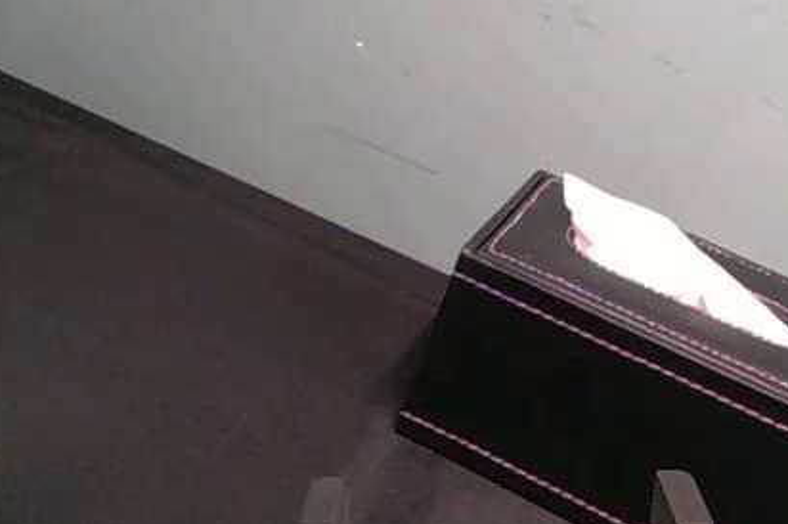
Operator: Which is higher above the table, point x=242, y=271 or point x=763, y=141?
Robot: point x=763, y=141
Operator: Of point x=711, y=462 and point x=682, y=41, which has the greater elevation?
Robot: point x=682, y=41
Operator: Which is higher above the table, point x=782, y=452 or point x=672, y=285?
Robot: point x=672, y=285
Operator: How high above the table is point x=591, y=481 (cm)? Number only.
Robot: 2.5
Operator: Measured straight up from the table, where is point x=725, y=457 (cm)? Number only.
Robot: 6.5
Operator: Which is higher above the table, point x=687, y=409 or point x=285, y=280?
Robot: point x=687, y=409
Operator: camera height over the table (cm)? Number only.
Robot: 22.6
